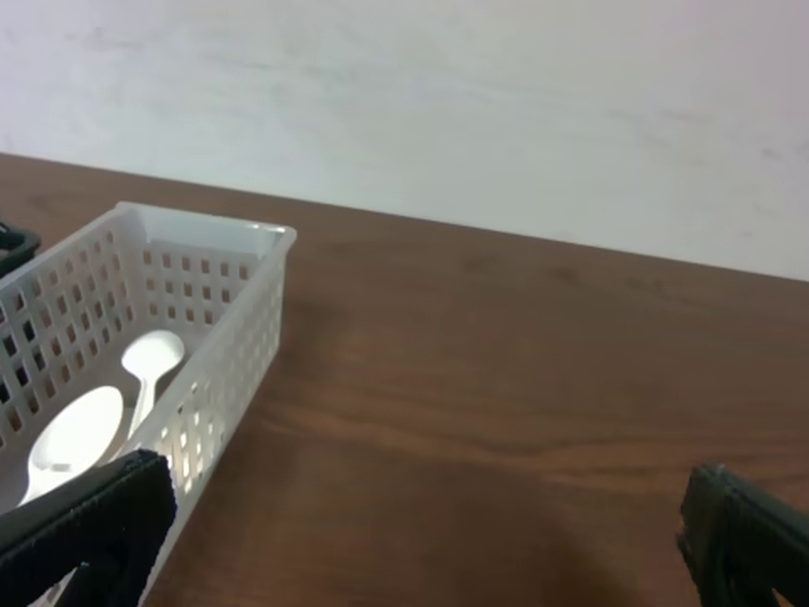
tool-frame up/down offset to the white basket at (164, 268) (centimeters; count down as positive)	6
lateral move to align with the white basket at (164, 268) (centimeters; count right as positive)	-18
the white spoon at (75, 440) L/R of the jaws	left
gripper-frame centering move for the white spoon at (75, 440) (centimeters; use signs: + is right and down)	-18, 11
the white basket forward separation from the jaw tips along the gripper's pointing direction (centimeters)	27
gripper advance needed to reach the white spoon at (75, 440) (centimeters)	16
